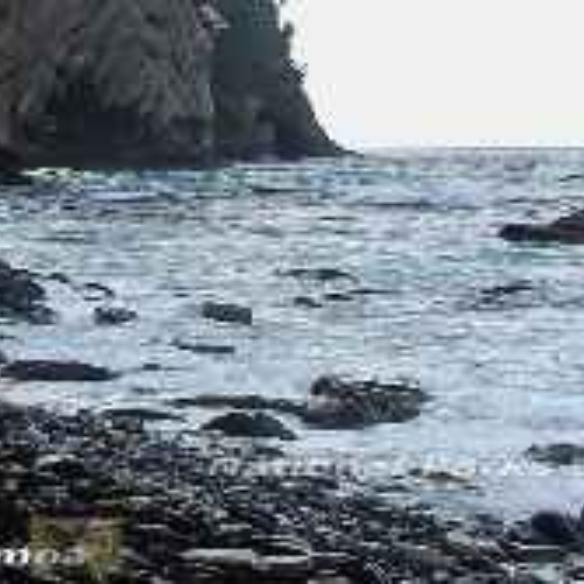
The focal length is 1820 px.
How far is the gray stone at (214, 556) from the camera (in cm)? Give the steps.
Edges: (179, 556), (258, 557)
Real size ≈ 35.9 cm
Size in pixels = √((258 - 179)² + (557 - 556)²) = 79 px
Depth = focal length × real size / size in pixels = 1820 × 35.9 / 79 = 827.1 cm
